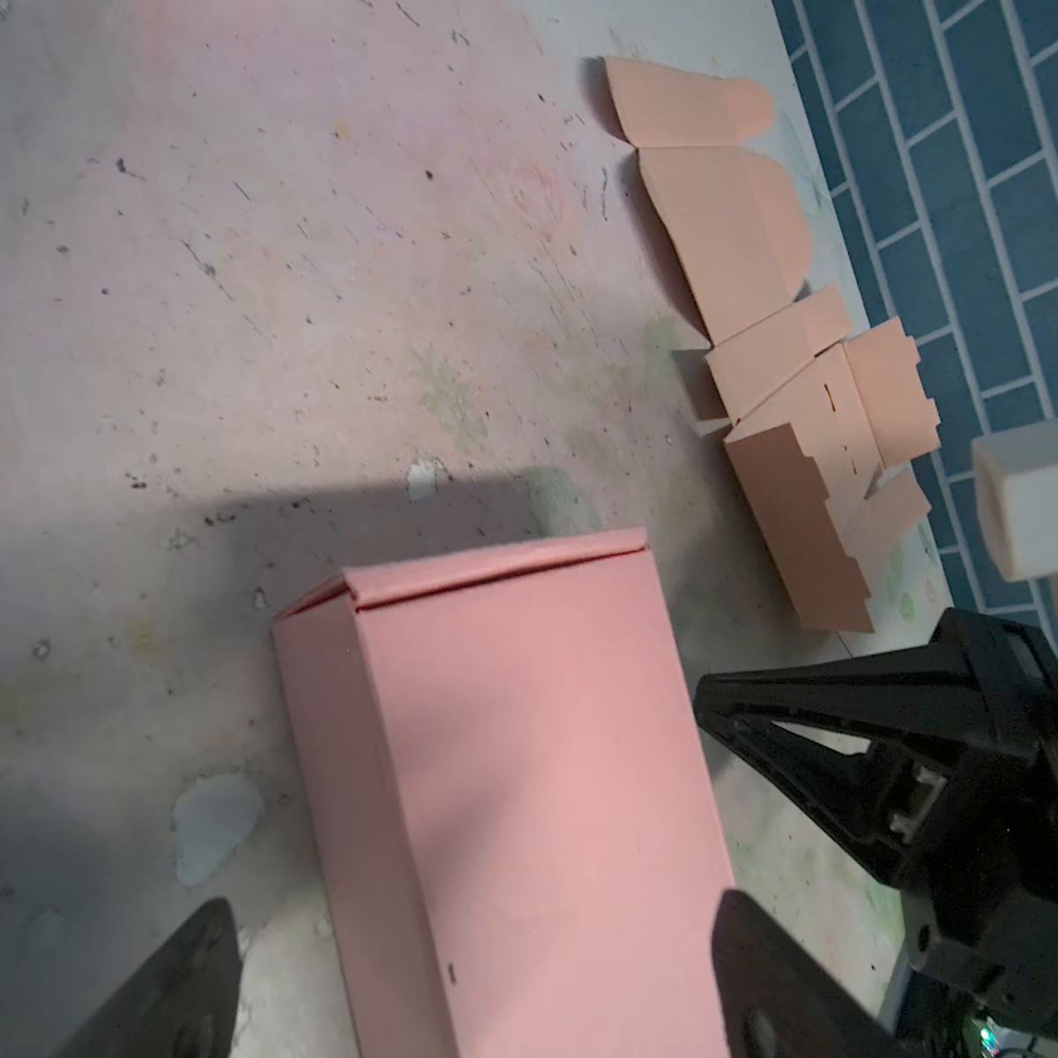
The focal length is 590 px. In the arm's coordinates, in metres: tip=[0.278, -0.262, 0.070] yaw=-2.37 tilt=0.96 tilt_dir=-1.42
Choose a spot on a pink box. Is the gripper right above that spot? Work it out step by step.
Pink box: at (514, 809)
Going straight down, the gripper lands at: (377, 894)
Error right in the picture ≈ 0.027 m
Error up in the picture ≈ 0.014 m
Picture right, in the arm's axes = (cos(yaw), sin(yaw)) = (cos(-2.37), sin(-2.37)) = (-0.717, -0.697)
Picture up, in the arm's axes = (-sin(yaw), cos(yaw)) = (0.697, -0.717)
Move = error right · picture right + error up · picture up = 0.027 · (-0.717, -0.697) + 0.014 · (0.697, -0.717) = (-0.010, -0.029) m
New position = tip + move = (0.278, -0.262) + (-0.010, -0.029) = (0.268, -0.291) m
Distance to move = √((-0.010)² + (-0.029)²) = 0.031 m
Lined up (within 0.02 m)? 0.031 ≥ 0.02, so no
